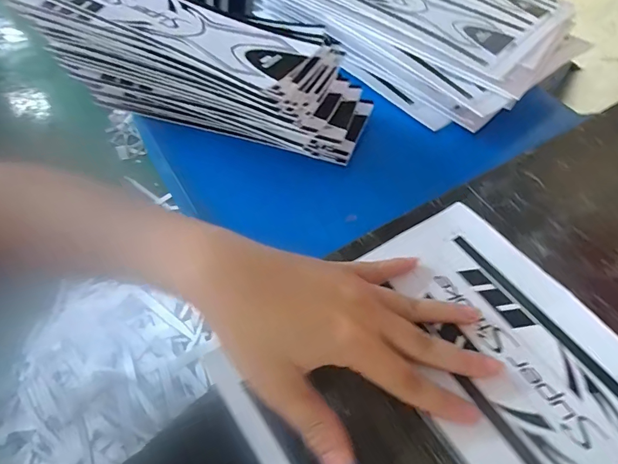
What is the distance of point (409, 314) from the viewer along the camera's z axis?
26.0 cm

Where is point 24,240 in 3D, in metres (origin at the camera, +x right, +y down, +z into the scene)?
(-0.807, 0.021, 1.262)

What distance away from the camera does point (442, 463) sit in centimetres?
22.4

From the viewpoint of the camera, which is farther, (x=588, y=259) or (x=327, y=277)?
(x=588, y=259)

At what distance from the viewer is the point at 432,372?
0.776 ft

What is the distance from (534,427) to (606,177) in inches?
9.97

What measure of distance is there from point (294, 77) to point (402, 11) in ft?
0.65

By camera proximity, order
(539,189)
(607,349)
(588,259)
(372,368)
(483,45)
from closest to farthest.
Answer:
(372,368)
(607,349)
(588,259)
(539,189)
(483,45)

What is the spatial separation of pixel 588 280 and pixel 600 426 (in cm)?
10.6

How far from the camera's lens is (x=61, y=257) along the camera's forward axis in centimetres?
130.9

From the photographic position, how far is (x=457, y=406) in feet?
0.76

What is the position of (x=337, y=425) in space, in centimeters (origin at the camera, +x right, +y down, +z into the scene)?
(1.6, 10.0, 21.7)

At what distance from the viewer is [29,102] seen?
2240 mm

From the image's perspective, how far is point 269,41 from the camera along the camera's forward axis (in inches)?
13.60

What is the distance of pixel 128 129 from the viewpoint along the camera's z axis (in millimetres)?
2054

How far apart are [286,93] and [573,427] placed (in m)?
0.29

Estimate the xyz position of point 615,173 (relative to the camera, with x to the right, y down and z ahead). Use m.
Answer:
(0.290, -0.055, 0.363)

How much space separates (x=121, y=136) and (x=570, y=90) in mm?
1942

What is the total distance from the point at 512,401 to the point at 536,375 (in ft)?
0.09

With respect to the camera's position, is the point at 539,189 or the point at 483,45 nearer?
the point at 539,189

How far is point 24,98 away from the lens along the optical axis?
7.420 feet

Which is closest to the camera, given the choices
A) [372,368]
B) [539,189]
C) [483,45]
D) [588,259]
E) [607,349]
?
[372,368]
